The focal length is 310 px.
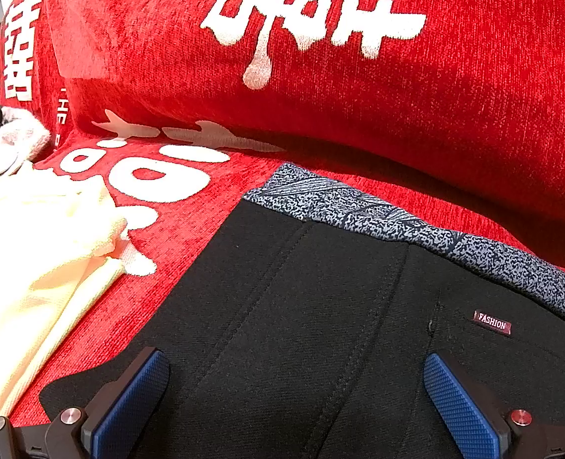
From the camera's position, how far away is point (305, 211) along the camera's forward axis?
0.155 metres

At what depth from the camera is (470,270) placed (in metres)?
0.123

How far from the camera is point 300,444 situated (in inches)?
3.09

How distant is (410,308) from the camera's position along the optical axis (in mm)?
112

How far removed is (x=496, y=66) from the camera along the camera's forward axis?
0.147 m

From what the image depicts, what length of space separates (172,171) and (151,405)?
0.230 m

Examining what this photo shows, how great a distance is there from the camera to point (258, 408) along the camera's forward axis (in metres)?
0.089

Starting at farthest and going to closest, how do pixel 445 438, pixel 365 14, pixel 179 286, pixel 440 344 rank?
1. pixel 365 14
2. pixel 179 286
3. pixel 440 344
4. pixel 445 438

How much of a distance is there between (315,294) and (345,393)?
1.64 inches

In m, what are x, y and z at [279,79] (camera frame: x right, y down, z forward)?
(-0.003, -0.118, 0.220)

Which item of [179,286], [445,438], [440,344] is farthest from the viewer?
[179,286]

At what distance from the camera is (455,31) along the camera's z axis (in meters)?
0.155

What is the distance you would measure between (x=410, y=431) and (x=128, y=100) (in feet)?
1.378

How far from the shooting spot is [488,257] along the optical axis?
0.122 meters

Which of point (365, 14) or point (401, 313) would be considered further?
point (365, 14)

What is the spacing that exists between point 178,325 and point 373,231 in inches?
3.80

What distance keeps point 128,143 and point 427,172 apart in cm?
37.3

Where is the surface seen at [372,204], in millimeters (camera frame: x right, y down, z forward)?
(49, -14, 161)

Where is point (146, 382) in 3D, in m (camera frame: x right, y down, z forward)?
(-0.047, 0.050, 0.086)

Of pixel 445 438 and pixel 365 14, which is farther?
pixel 365 14

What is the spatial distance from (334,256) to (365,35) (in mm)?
160

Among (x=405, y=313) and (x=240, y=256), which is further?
(x=240, y=256)

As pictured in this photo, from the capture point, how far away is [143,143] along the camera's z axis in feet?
1.198
